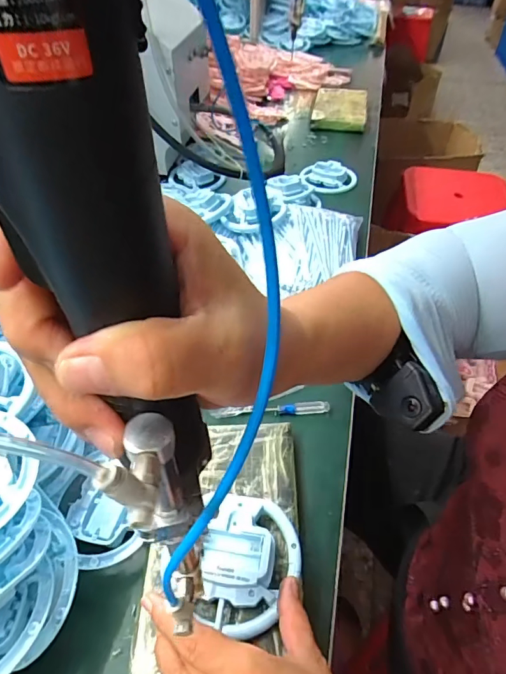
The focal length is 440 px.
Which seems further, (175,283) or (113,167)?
(175,283)

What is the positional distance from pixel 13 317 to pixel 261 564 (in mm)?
267

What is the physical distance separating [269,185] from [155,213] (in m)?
0.68

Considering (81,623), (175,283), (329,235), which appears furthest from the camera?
(329,235)

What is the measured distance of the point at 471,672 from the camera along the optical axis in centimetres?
26.8

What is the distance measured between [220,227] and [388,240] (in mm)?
647

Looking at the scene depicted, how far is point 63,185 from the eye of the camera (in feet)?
0.35

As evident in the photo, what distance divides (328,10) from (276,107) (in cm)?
80.6

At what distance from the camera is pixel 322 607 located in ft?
1.12

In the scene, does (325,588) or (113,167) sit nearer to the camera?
(113,167)

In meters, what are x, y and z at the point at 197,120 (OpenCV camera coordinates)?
(-0.122, -0.479, 0.970)

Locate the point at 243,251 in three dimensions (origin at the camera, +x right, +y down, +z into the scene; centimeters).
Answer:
(-1.5, -12.8, 65.8)

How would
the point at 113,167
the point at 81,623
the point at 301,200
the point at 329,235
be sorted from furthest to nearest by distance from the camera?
the point at 301,200, the point at 329,235, the point at 81,623, the point at 113,167

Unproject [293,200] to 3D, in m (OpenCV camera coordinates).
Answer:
(0.068, -0.229, 0.735)

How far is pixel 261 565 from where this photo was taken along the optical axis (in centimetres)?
32.1

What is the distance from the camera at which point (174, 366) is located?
0.12 m

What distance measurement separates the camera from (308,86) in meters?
1.23

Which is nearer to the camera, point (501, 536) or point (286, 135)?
point (501, 536)

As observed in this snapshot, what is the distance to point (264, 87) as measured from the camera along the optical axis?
3.790ft

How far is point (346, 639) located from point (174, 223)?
1078 mm

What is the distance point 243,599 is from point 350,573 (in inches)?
34.61

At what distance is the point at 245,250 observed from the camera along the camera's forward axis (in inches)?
25.71

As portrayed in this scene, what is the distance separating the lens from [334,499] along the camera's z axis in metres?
0.40
